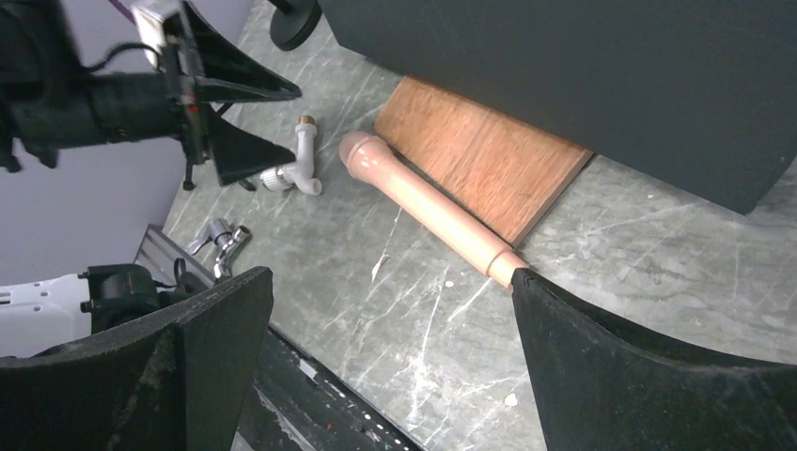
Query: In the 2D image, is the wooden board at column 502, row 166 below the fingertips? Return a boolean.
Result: False.
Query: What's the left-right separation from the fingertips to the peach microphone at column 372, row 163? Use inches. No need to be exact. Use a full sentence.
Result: The lateral shift required before the jaws line up with the peach microphone at column 372, row 163 is 1 inch left.
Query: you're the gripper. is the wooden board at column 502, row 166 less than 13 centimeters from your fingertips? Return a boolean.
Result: False
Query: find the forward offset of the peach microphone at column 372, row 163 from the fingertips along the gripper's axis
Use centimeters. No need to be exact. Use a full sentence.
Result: Depth-wise, along the approach, the peach microphone at column 372, row 163 lies in front of the fingers by 22 centimeters.
